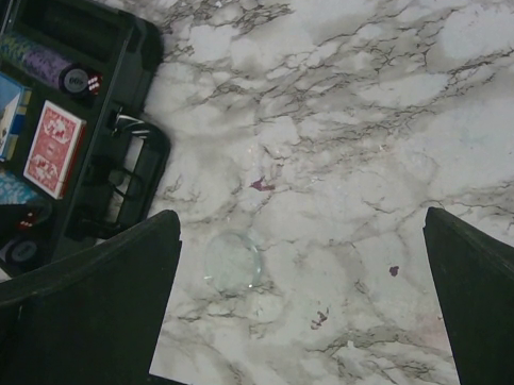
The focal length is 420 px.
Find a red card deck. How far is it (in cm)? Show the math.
Pixel: (61, 128)
Opposite edges: (42, 188), (65, 111)
Size in the image = √((65 - 42)² + (188 - 111)²) = 80 px
Actual size ≈ 9.0 cm
Distance from the camera = focal length × actual size / size in the image = 420 × 9.0 / 80 = 47.2 cm
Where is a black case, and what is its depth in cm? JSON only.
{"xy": [103, 37], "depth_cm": 47.3}
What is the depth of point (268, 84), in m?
0.407
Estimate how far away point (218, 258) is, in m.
0.412
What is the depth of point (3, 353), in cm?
6.6
